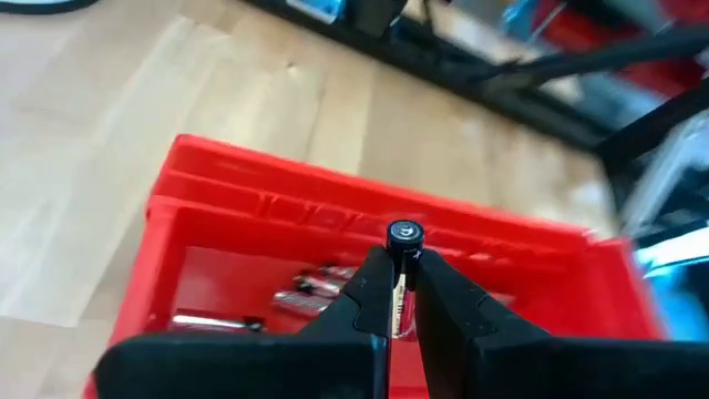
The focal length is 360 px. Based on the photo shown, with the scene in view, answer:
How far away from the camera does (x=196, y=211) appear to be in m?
0.191

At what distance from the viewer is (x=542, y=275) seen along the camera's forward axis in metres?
0.279

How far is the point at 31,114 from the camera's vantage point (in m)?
0.229

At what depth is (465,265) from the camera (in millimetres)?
258

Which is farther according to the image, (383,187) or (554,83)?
(554,83)

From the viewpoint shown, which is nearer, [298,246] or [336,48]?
[298,246]

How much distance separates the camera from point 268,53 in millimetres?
333

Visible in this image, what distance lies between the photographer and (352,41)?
0.374 meters

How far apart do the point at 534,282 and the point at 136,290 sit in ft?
0.900

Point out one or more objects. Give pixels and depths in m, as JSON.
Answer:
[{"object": "tray", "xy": [331, 205], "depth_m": 0.195}]

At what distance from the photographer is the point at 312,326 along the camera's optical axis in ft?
0.206

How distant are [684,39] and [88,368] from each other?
52.3 cm

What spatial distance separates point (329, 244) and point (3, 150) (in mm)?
204

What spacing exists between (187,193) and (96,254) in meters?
0.080

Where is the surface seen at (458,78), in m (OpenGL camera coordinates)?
(0.112, 0.140, -0.399)

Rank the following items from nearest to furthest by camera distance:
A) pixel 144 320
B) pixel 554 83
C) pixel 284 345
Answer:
pixel 284 345 < pixel 144 320 < pixel 554 83

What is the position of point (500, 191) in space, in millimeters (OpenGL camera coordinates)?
(148, 13, -372)

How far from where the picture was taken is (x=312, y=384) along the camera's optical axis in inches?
1.43
